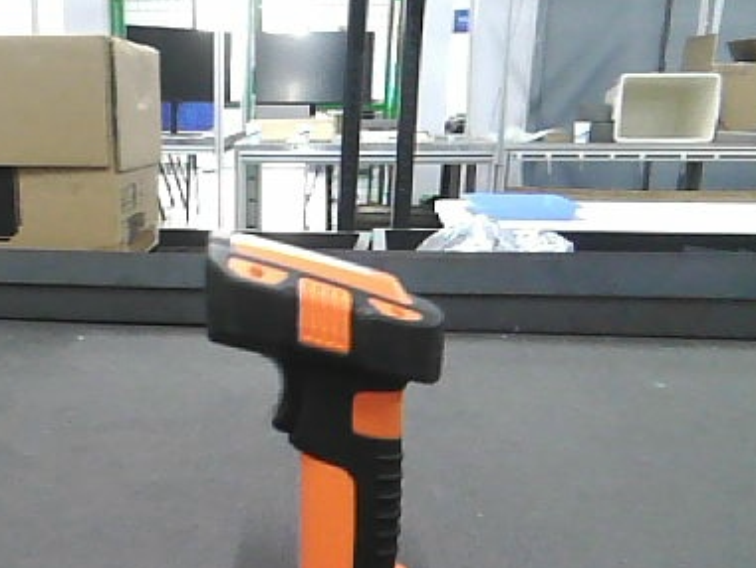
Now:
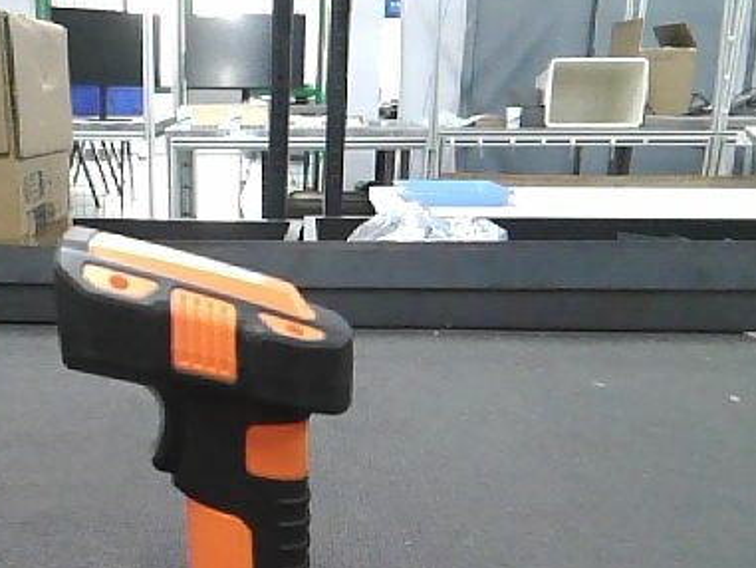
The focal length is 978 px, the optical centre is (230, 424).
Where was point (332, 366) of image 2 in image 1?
[427, 343]
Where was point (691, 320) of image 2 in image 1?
[752, 328]
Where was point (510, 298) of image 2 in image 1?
[577, 305]
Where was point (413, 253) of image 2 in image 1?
[482, 262]
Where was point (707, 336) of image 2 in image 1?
out of view
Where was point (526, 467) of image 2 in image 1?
[589, 455]
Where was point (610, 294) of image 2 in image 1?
[673, 303]
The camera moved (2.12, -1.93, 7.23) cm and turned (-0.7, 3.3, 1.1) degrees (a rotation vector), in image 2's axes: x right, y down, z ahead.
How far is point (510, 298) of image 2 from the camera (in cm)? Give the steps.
In image 1: (577, 305)
Lens distortion: small
Without the rotation = (577, 305) rotated by (0.7, -3.3, -1.1) degrees = (513, 289)
Parallax in y = 289 - 298 = -9 px, too small to triangulate
Estimated depth ~ 94.9 cm
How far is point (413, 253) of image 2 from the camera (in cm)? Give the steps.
In image 1: (482, 262)
Lens distortion: small
Without the rotation = (482, 262) rotated by (0.7, -3.3, -1.1) degrees = (420, 248)
Parallax in x = 420 - 413 = 7 px, too small to triangulate
Estimated depth ~ 93.9 cm
